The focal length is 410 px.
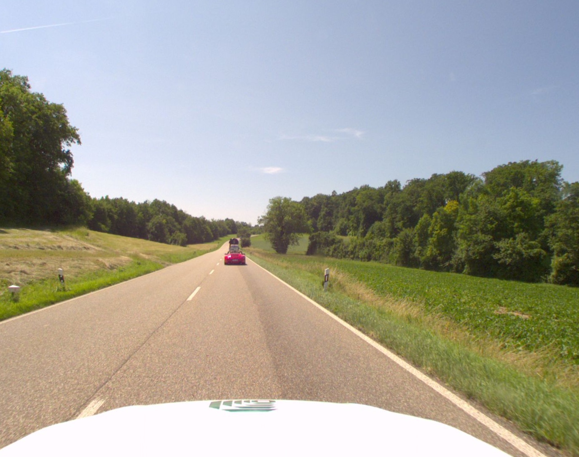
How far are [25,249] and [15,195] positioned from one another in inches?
1580

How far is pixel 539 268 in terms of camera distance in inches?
2892

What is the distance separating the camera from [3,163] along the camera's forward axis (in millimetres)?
48689

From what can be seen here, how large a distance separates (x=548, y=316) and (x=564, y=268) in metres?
52.6

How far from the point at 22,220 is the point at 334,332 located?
214 ft

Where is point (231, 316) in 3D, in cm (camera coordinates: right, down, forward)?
(-138, 194, 895)

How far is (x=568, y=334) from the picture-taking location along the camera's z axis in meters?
17.7

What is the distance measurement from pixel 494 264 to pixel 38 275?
7889 cm

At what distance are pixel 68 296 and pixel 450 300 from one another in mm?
23885

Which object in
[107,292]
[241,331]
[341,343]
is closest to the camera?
[341,343]

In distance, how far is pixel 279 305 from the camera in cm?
1074

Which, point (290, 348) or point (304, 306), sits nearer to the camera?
point (290, 348)

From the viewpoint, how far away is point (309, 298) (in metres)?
12.1

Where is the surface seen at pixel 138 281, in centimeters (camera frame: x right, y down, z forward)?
(-705, 243, 1791)

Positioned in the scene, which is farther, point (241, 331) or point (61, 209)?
point (61, 209)

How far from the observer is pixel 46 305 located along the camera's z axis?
1043 centimetres

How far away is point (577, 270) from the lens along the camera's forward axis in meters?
67.2

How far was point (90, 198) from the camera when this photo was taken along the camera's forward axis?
71651mm

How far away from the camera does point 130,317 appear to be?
864 centimetres

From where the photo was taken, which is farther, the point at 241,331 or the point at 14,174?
the point at 14,174

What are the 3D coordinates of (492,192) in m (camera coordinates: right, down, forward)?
(38.20, -6.71, 85.83)

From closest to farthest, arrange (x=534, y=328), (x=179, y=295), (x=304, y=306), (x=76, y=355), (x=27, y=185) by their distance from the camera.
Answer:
(x=76, y=355), (x=304, y=306), (x=179, y=295), (x=534, y=328), (x=27, y=185)

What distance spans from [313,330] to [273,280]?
11504mm
